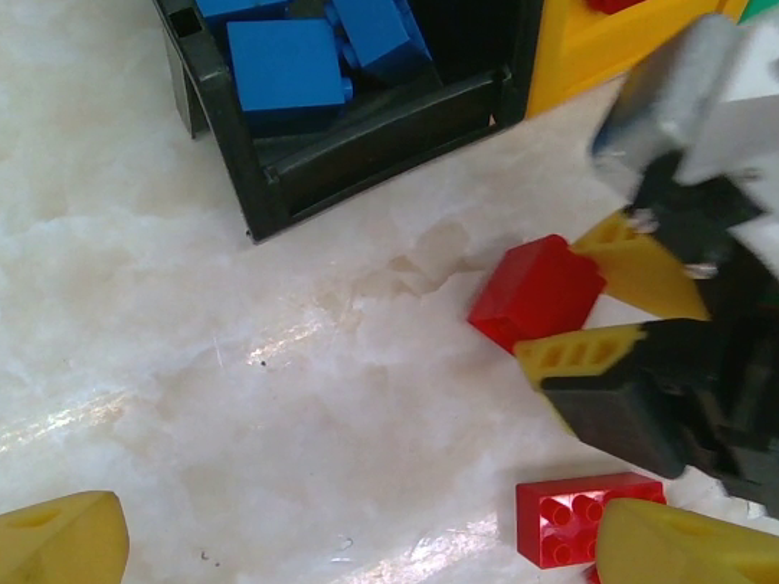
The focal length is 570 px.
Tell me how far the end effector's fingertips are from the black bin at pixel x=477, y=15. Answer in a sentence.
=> It measures 19.1 cm.
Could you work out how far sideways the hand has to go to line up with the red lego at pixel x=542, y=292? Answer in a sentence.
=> I'd say 7.0 cm right.
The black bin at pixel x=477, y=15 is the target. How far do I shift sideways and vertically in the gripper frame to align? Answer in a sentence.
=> Go 4.2 cm right and 8.2 cm up.
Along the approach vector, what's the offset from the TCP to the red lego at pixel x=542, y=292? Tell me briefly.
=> Something like 13.3 cm.
